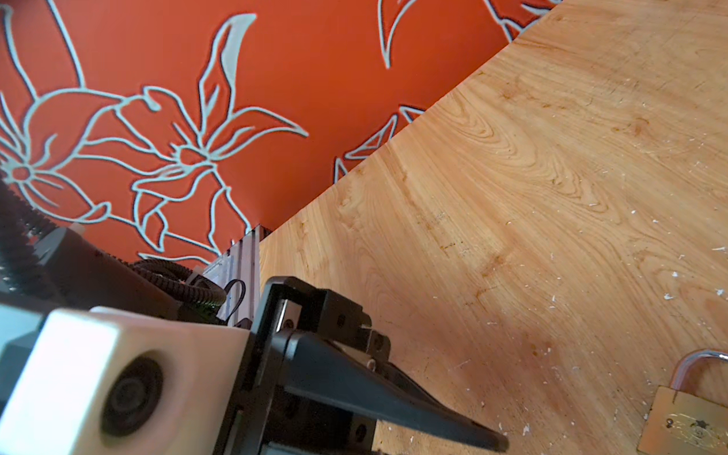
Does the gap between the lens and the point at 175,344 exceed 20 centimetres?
no

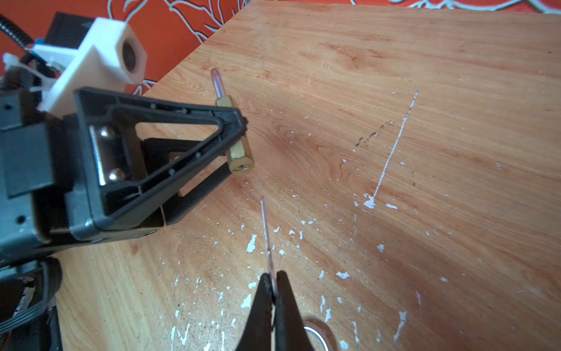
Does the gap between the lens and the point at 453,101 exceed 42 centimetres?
no

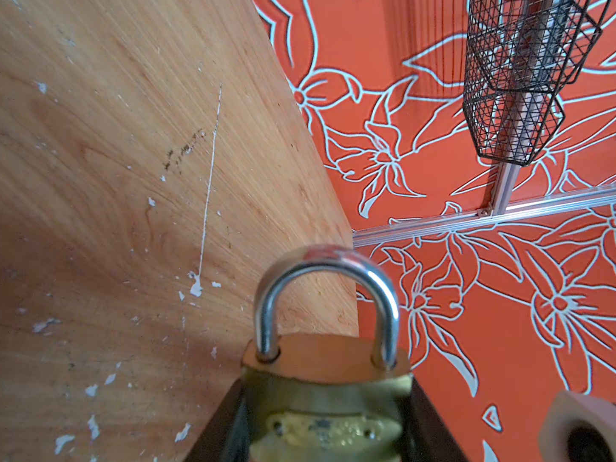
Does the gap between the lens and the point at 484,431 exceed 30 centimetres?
yes

